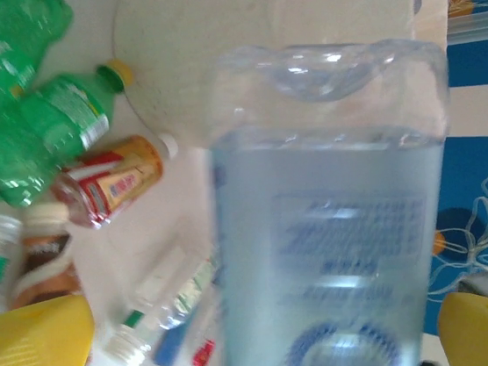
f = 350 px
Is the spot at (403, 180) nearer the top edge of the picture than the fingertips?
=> Yes
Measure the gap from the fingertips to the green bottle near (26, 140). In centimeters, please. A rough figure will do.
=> Around 25 cm
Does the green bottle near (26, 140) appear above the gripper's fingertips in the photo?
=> Yes
